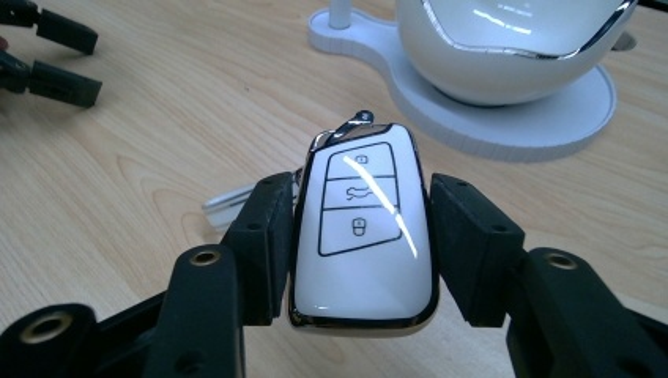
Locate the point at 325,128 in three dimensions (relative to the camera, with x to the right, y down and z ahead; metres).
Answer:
(-0.006, -0.044, 0.252)

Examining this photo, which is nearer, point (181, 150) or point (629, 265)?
point (629, 265)

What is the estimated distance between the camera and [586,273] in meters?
0.06

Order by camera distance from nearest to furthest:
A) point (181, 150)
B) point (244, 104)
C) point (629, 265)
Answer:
point (629, 265)
point (181, 150)
point (244, 104)

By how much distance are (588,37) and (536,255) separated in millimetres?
197

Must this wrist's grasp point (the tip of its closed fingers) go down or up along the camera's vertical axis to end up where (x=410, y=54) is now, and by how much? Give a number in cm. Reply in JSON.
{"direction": "up", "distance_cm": 9.4}

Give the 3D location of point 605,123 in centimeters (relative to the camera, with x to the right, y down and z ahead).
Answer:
(18.6, -4.4, 23.2)

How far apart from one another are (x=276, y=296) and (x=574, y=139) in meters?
0.23

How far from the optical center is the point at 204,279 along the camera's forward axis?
0.06 meters

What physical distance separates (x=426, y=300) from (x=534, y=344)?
0.080 feet

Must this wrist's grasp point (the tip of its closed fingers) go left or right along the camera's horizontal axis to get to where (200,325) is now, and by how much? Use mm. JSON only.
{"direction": "left", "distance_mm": 29}

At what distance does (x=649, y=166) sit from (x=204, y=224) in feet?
0.96

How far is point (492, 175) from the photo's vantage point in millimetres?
224

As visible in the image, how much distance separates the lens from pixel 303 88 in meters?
0.28

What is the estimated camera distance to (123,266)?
0.622 ft

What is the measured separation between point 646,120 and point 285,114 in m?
0.27

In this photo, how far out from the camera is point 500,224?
7.3 centimetres

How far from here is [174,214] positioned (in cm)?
20.9

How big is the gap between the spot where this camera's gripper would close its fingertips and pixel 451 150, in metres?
0.15

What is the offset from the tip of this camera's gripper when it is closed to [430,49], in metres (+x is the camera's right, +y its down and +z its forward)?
(0.049, -0.089, 0.091)

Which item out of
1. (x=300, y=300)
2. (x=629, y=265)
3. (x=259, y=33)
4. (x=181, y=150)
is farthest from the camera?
(x=259, y=33)

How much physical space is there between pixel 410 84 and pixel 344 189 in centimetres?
18.8

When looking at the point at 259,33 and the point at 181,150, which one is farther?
the point at 259,33

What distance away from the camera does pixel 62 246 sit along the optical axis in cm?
19.8

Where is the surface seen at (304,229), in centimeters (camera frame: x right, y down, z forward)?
(-0.8, 1.1, 9.4)

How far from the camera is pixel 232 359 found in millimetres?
46

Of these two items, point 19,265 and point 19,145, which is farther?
point 19,145
